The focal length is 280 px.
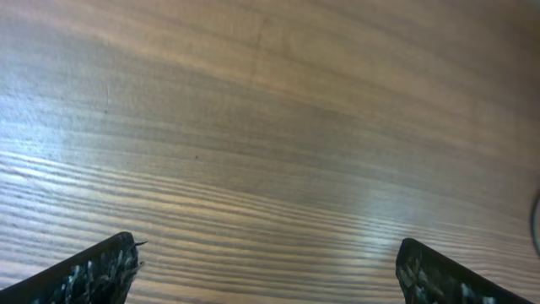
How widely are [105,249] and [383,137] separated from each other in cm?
35.0

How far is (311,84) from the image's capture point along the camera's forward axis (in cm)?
34.2

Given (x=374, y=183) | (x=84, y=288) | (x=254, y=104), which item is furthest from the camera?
(x=374, y=183)

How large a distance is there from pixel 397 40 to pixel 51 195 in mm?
476

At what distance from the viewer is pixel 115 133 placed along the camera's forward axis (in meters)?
0.251

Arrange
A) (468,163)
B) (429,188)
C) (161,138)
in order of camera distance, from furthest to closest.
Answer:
1. (468,163)
2. (429,188)
3. (161,138)

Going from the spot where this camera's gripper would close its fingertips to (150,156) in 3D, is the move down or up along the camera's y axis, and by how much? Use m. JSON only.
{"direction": "up", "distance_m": 0.030}

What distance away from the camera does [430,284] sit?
0.077m

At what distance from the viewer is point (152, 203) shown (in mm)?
248

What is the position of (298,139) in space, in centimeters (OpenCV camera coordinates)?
(3.2, -1.5, 31.7)

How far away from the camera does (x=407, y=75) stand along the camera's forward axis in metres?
0.409

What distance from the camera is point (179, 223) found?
0.253 metres

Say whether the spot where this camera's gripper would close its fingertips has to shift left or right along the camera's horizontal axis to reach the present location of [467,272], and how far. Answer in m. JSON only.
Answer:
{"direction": "right", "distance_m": 0.051}

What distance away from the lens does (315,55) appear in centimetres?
35.6

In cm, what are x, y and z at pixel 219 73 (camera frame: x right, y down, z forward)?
(-5.6, -8.8, 30.3)

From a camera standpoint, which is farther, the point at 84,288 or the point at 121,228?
the point at 121,228

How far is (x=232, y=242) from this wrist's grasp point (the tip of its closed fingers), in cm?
18.2

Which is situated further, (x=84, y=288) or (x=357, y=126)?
(x=357, y=126)

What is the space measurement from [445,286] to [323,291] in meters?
0.241

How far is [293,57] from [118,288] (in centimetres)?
31.5

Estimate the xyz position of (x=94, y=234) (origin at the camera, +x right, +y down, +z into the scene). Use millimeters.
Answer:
(-148, 68, 228)

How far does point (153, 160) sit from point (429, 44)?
0.459 m

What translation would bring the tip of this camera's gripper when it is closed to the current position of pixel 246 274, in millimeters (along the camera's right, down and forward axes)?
(-22, 83, 167)

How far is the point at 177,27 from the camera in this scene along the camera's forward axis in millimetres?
299

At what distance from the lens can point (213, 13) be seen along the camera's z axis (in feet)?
1.046

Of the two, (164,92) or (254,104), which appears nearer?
(164,92)

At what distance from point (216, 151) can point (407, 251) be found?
0.717 ft
